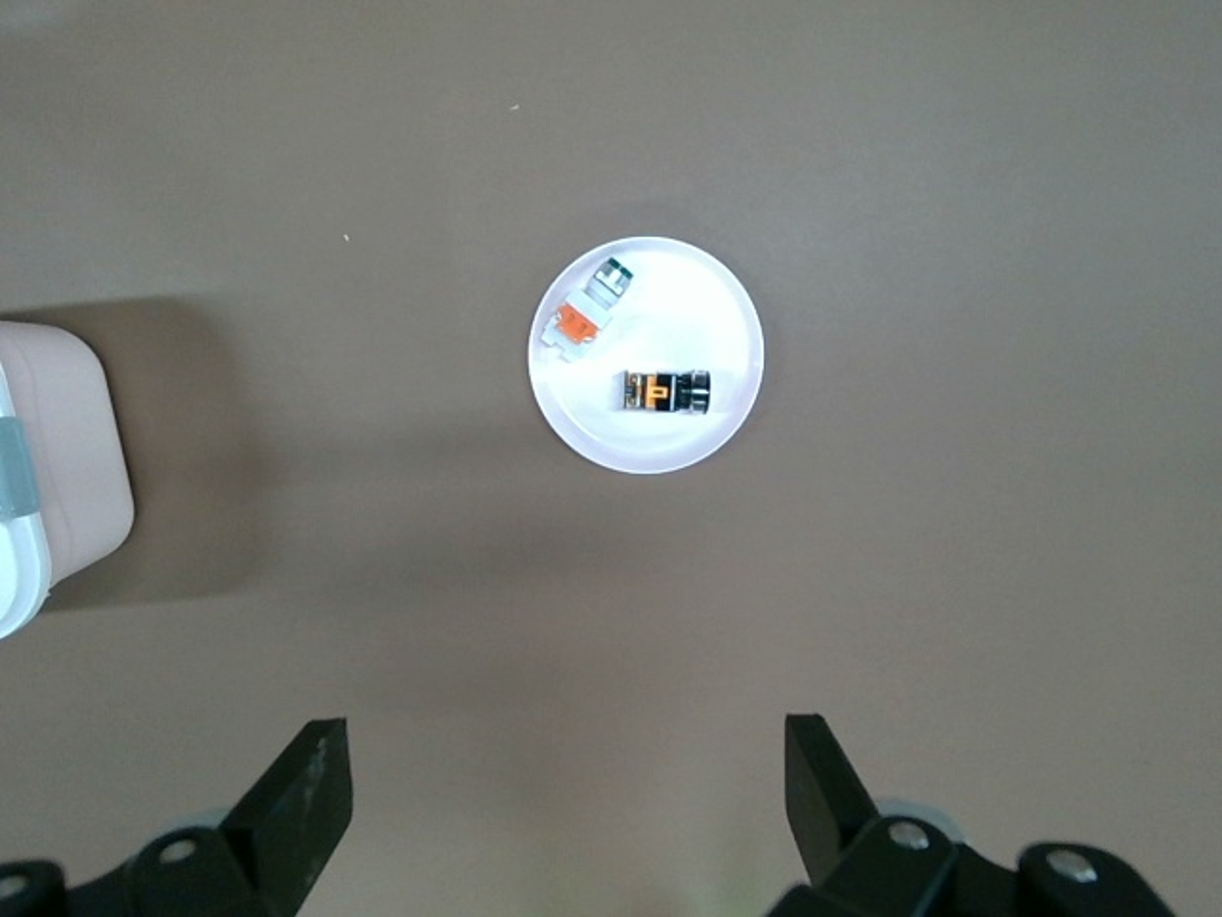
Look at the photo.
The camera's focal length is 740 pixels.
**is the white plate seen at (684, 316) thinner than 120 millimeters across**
No.

